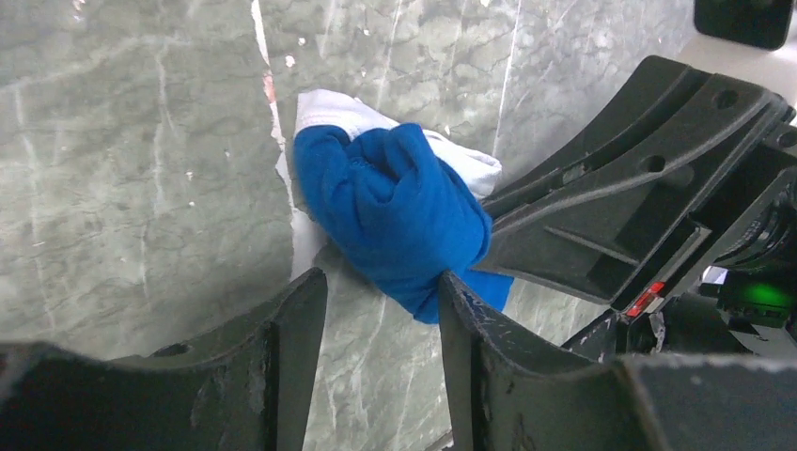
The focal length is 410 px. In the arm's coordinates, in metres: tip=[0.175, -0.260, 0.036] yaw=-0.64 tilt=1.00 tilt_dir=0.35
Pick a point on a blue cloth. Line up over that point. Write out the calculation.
Blue cloth: at (397, 210)
Where the gripper would land: (380, 275)
Gap right in the picture ≈ -0.007 m, after correcting for the viewing angle (in raw pixels, the point is right of the landing spot)
Gap up in the picture ≈ 0.025 m
Picture right, in the arm's axes = (cos(yaw), sin(yaw)) = (cos(-0.64), sin(-0.64)) = (0.802, -0.597)
Picture up, in the arm's axes = (-sin(yaw), cos(yaw)) = (0.597, 0.802)
Move = gap right · picture right + gap up · picture up = -0.007 · (0.802, -0.597) + 0.025 · (0.597, 0.802) = (0.009, 0.024) m
New position = tip + move = (0.175, -0.260) + (0.009, 0.024) = (0.184, -0.236) m
Distance to move = √(0.009² + 0.024²) = 0.026 m
Lined up to begin with (within 0.02 m)? 0.026 ≥ 0.02, so no
